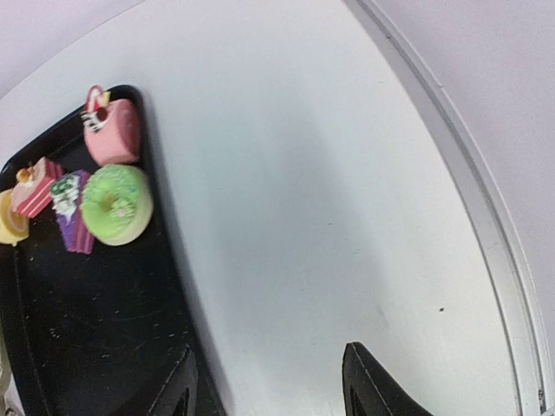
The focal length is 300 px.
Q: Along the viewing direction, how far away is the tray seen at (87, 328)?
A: 22.3 cm.
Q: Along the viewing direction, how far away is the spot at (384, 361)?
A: 18.3 cm.
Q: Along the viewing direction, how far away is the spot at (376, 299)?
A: 19.6 cm.
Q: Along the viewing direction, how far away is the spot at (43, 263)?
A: 24.7 cm.
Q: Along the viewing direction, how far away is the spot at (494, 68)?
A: 15.9 cm.
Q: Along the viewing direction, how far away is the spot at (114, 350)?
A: 21.4 cm.
